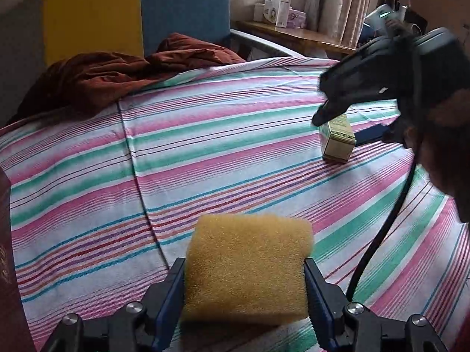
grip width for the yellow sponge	0.059 m
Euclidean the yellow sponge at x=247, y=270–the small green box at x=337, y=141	0.176 m
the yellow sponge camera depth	0.107 m
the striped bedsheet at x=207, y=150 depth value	0.217 m
